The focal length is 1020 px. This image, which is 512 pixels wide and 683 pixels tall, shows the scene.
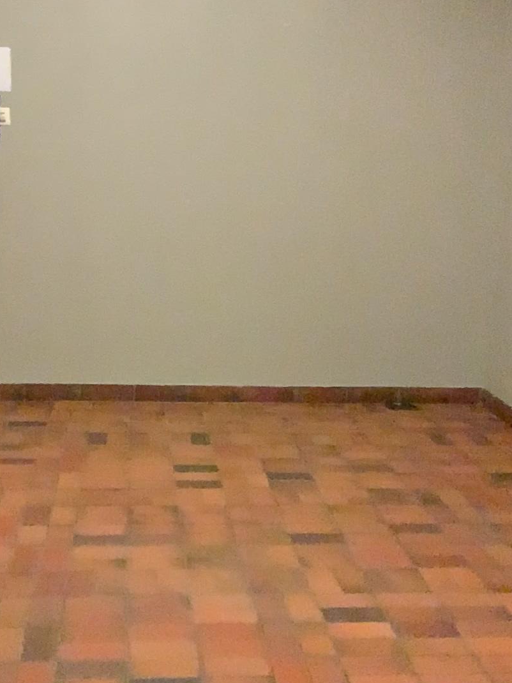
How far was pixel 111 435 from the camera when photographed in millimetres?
4906

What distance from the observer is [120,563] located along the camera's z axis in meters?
3.47

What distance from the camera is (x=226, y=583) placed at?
336 cm

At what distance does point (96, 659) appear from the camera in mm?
2830

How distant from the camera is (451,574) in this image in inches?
138

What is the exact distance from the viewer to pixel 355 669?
2844 mm

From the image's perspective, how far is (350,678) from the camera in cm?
279

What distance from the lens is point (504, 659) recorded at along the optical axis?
2.93m
